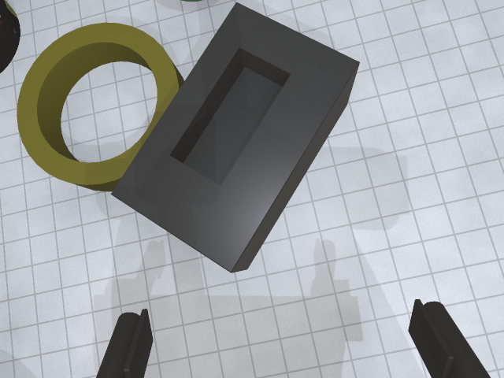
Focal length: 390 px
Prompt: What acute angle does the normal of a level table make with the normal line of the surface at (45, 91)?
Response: ~90°.

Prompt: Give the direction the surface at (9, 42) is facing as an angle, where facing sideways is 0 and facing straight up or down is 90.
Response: ~9°.

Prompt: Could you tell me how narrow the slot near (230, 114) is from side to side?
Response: ~3.0 cm.

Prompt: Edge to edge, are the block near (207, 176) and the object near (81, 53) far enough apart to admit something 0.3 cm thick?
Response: Yes.

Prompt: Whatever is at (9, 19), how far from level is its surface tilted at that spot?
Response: ~82°.

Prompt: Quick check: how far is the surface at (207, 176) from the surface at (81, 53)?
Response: ~12.2 cm.

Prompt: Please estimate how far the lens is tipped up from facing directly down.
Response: ~12°.

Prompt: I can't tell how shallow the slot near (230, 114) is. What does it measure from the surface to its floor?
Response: ~2.0 cm.

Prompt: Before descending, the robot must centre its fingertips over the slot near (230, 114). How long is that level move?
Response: ~9.1 cm.

